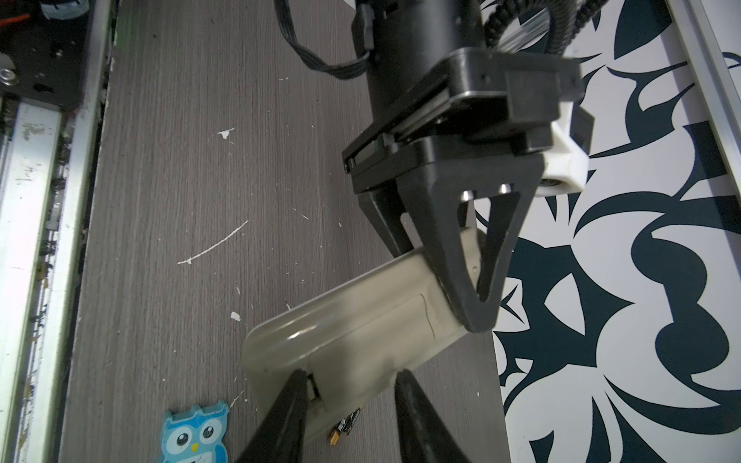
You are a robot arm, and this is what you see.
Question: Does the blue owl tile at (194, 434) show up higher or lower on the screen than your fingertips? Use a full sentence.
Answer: In the picture, the blue owl tile at (194, 434) appears lower than the fingertips.

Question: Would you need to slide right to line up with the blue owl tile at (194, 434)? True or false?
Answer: False

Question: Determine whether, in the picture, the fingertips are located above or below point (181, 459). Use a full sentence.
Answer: The fingertips appear above point (181, 459) in the picture.

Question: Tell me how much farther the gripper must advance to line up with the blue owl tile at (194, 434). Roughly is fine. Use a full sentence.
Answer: For the fingertips to be even with the blue owl tile at (194, 434), the arm must advance 0.06 m.

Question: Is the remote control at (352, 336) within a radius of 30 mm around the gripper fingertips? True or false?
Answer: True

